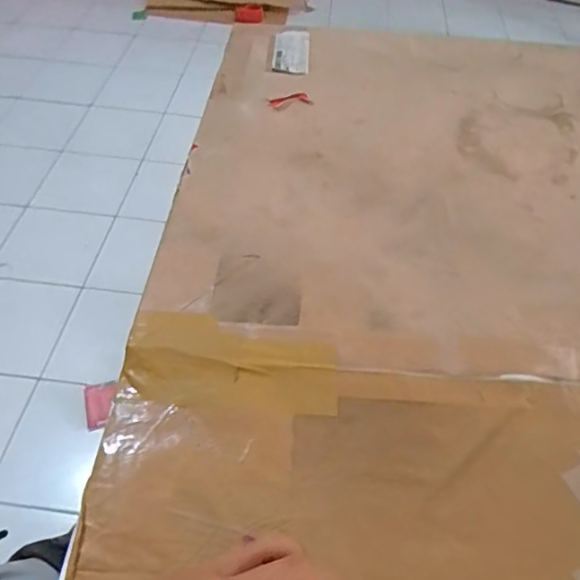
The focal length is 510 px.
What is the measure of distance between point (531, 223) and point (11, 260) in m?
1.500

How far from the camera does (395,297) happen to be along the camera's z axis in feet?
1.143

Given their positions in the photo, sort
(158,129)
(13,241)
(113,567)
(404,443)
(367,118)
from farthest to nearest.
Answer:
(158,129), (13,241), (367,118), (404,443), (113,567)

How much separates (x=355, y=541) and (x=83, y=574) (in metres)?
0.135

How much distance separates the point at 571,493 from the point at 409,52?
501mm

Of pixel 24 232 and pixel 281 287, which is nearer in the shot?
pixel 281 287

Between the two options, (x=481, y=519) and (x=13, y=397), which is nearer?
(x=481, y=519)

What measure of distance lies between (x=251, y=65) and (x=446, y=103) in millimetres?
209

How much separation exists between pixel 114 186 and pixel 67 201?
16.0cm

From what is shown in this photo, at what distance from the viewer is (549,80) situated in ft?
1.811

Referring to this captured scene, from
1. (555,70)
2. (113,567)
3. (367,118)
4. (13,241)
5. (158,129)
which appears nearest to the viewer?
(113,567)

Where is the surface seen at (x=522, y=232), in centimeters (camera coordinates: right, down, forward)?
(18.2, -4.5, 39.7)

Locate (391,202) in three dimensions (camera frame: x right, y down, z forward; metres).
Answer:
(0.084, -0.072, 0.417)

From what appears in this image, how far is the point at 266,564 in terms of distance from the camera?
0.729 feet

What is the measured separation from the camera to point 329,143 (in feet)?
1.520

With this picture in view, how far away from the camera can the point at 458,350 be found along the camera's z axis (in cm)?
32.6

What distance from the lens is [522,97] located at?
52.7 centimetres

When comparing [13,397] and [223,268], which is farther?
[13,397]

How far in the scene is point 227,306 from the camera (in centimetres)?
34.2

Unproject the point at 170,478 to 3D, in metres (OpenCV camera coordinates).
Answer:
(-0.066, 0.104, 0.278)

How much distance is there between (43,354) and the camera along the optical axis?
1319mm

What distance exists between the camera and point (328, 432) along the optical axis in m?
0.293

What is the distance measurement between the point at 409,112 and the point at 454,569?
0.409m
